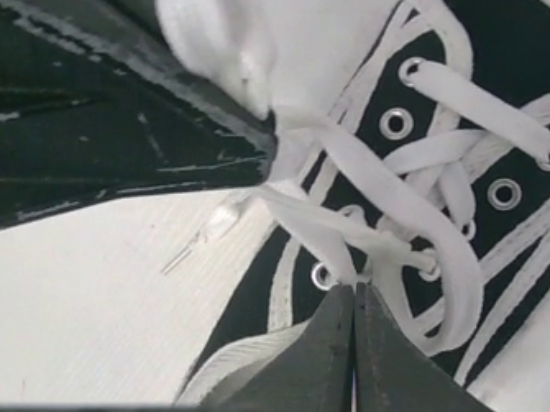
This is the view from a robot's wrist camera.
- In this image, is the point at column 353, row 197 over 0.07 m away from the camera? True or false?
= true
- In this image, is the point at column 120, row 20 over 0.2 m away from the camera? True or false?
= false
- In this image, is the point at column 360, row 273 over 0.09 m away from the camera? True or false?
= true
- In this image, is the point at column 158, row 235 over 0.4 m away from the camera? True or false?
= false
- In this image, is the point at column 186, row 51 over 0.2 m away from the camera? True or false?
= false
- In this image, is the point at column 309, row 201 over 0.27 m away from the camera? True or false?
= false
